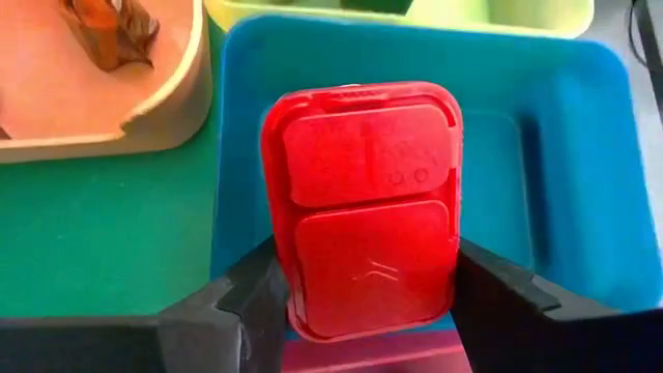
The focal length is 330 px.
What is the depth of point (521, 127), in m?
0.227
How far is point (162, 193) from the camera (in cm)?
19.1
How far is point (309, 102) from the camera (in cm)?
7.1
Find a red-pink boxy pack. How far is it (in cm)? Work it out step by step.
Pixel: (363, 208)
Edge pixels: (273, 221), (460, 200)
Size in pixels = √((460 - 273)² + (221 - 200)²) = 188 px
True size ≈ 4.6 cm
Distance = focal length × true size / size in pixels = 330 × 4.6 / 188 = 8.1 cm
